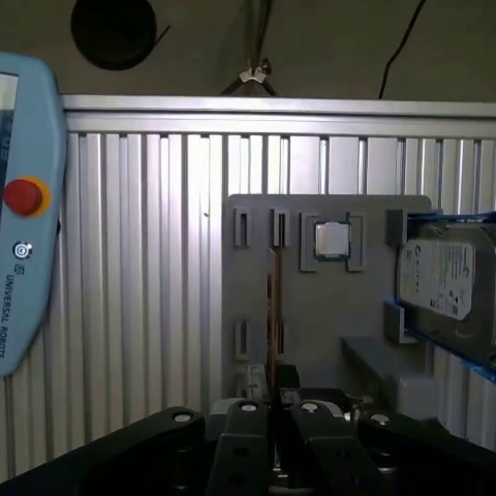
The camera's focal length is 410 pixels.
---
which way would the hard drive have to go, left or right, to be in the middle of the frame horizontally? left
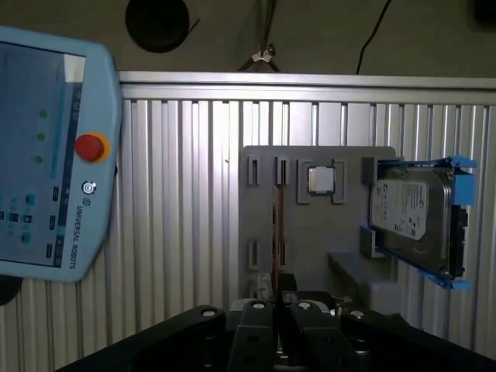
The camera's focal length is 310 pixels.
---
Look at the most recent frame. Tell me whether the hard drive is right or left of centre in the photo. right
